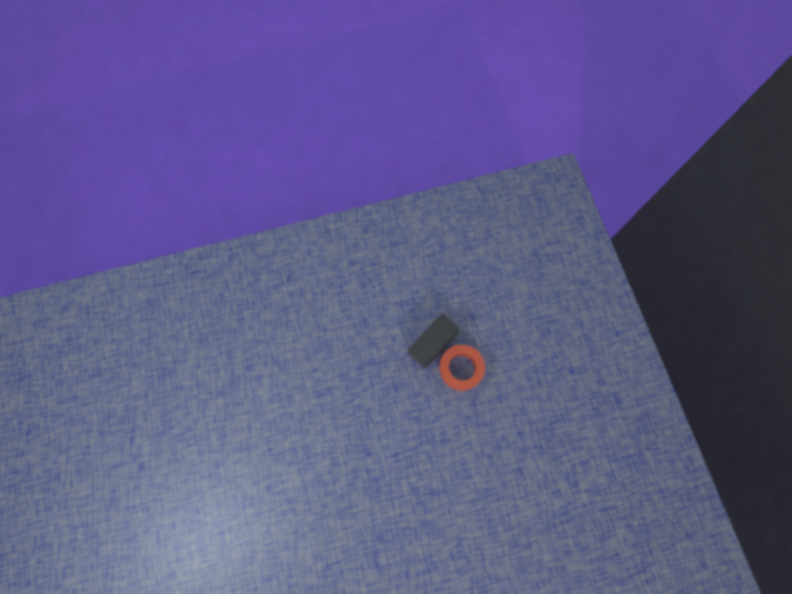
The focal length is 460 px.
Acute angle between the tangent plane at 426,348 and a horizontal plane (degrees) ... 0
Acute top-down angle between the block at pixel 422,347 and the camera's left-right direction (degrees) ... 46
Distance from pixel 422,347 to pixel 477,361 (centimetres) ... 6.7
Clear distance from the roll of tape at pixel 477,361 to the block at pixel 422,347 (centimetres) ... 0.5
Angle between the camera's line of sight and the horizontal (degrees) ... 73
